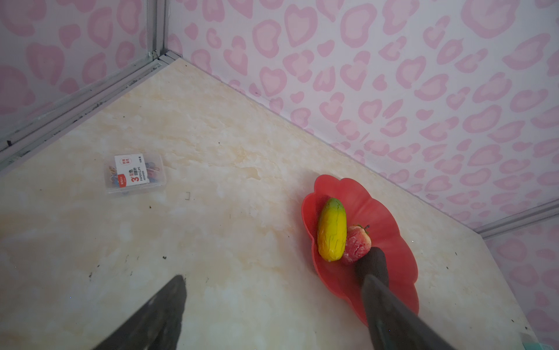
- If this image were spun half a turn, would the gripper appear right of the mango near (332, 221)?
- Yes.
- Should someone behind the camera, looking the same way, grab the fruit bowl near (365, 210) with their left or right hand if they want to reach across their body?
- Left.
